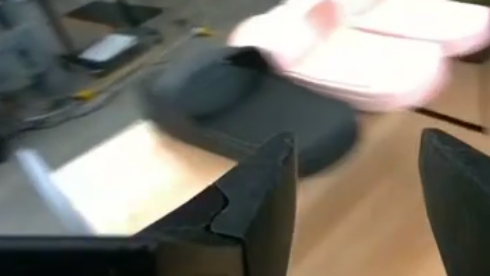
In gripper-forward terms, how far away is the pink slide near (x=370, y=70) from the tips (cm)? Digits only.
24.8
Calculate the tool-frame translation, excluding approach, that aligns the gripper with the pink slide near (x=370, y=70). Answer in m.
0.039 to the right; 0.064 down
